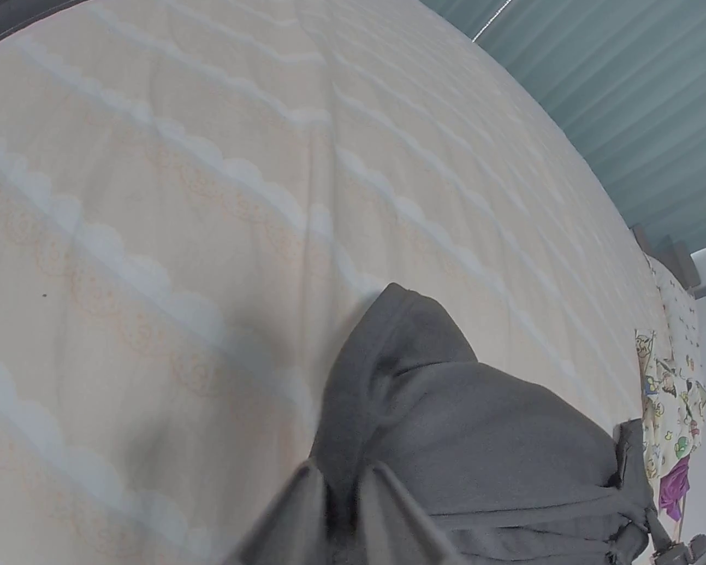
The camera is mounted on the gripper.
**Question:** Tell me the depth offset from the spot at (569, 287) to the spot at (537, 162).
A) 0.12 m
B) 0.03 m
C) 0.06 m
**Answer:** A) 0.12 m

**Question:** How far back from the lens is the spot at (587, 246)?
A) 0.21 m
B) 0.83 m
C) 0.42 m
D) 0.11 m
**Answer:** C) 0.42 m

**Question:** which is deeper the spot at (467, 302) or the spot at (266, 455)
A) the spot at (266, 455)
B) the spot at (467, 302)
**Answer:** B) the spot at (467, 302)

